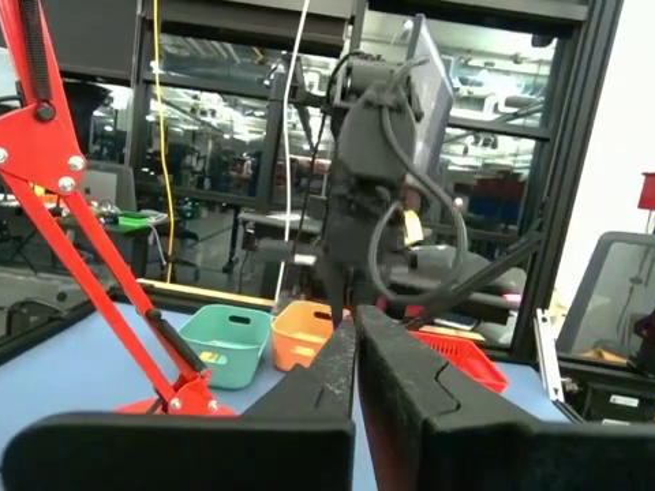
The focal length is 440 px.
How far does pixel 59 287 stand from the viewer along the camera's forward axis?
308.8cm

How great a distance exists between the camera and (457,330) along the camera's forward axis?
91.5cm

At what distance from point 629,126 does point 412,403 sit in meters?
3.08

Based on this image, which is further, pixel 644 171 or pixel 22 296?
pixel 22 296

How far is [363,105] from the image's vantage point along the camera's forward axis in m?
0.35

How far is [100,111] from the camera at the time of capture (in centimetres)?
312.3

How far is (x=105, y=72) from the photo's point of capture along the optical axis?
108.35 inches

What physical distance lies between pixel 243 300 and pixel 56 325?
0.34m

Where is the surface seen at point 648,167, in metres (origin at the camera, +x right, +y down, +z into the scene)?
(1.745, -0.427, 2.487)

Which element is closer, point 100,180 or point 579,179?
point 579,179

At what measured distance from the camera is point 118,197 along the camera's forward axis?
2.33 meters

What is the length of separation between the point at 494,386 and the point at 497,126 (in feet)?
9.89

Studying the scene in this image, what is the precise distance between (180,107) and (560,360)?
3.14 meters

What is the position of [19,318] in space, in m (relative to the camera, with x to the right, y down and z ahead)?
(-0.436, 0.103, 0.596)

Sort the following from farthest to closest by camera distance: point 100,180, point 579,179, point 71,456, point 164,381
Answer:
point 100,180
point 579,179
point 164,381
point 71,456

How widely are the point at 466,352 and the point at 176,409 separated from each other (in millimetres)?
469

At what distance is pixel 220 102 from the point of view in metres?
3.25

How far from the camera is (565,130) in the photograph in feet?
2.40

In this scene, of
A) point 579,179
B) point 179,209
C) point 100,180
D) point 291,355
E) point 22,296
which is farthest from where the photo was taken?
point 179,209

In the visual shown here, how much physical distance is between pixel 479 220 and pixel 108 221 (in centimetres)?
252.2

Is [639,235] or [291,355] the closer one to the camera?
[291,355]

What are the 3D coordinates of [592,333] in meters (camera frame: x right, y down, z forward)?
(0.778, 0.259, 1.331)

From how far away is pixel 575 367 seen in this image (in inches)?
30.62
